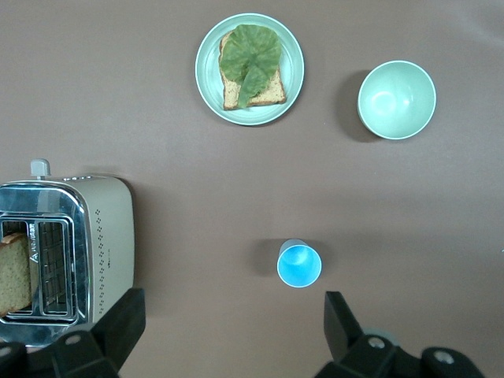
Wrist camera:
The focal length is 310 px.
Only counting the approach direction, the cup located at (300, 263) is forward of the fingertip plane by 421 millimeters.
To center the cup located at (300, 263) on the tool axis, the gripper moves 99 millimeters right and 113 millimeters down.
